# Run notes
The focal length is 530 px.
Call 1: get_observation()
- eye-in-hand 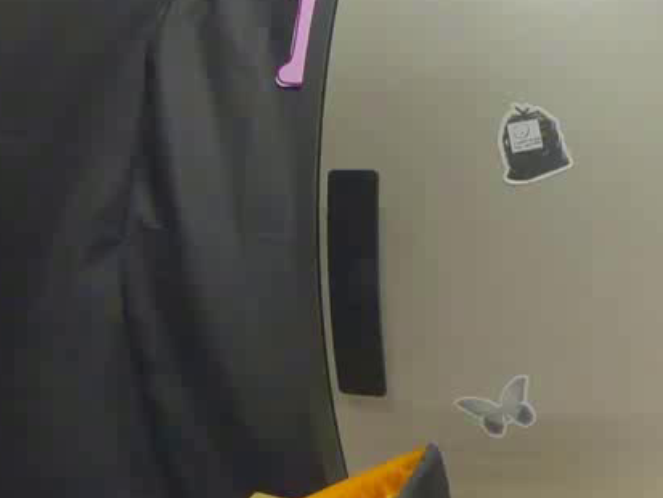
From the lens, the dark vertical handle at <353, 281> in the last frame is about three hundred ten millimetres away.
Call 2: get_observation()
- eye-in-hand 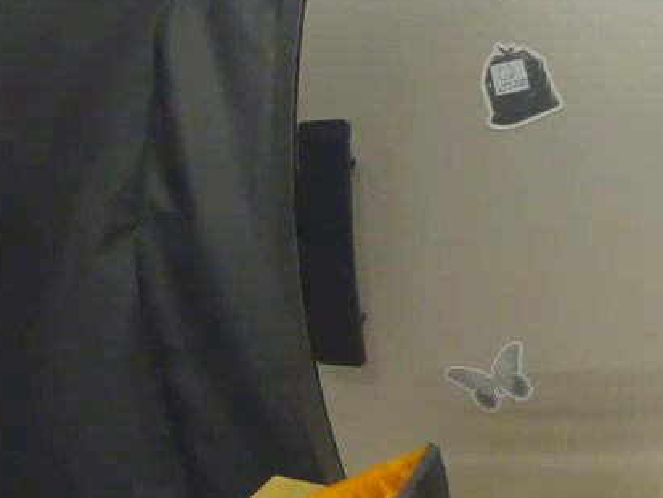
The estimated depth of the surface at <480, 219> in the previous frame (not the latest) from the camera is two hundred eighty-eight millimetres.
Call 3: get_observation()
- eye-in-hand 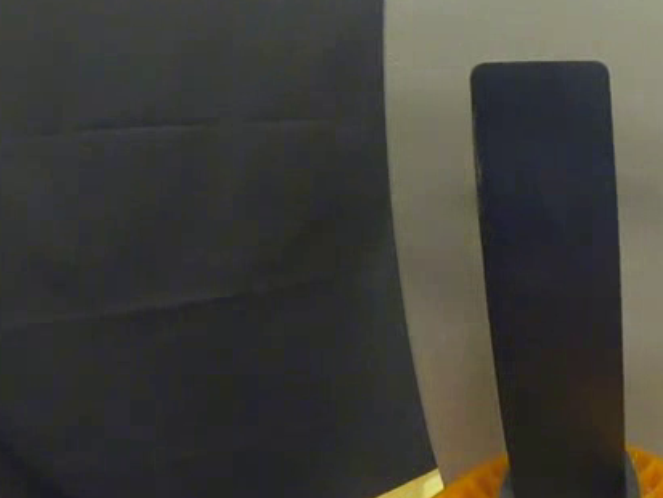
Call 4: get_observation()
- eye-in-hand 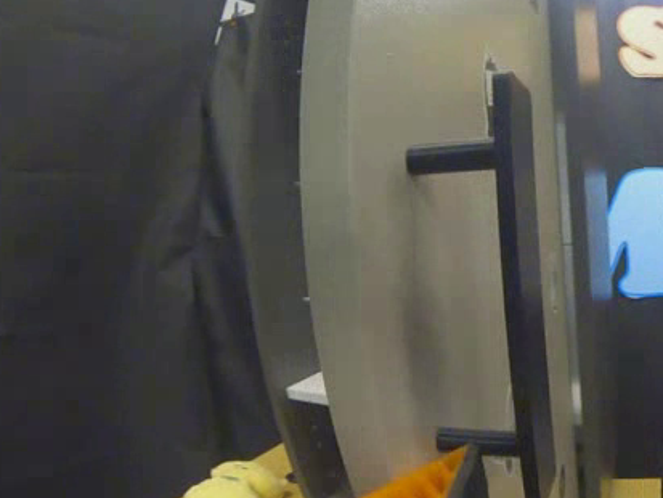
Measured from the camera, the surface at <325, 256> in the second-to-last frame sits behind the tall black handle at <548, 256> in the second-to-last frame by one thousand sixteen millimetres.
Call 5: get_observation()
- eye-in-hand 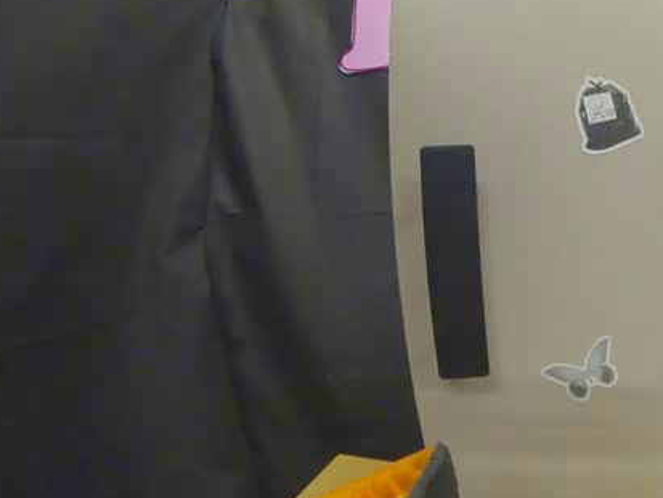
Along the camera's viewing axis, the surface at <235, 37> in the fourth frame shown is one thousand four hundred ninety-one millimetres out.
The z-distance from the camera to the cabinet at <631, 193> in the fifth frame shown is two hundred sixty millimetres.
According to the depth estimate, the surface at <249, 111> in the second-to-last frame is six hundred seven millimetres from the camera.
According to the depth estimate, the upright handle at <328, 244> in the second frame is two hundred ninety-two millimetres from the camera.
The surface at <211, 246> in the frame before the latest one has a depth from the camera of one thousand three hundred fifty-four millimetres.
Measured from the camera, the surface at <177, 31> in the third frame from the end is eight hundred eighty-two millimetres away.
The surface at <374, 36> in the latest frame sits one thousand one hundred eleven millimetres from the camera.
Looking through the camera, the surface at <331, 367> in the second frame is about three hundred fourteen millimetres away.
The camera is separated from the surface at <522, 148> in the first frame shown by two hundred seventy-six millimetres.
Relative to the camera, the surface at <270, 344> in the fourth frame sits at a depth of six hundred twenty-four millimetres.
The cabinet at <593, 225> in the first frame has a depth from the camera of two hundred sixty-four millimetres.
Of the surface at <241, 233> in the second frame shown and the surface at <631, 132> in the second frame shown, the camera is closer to the surface at <631, 132> in the second frame shown.
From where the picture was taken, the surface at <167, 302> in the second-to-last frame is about one thousand two hundred ninety-four millimetres away.
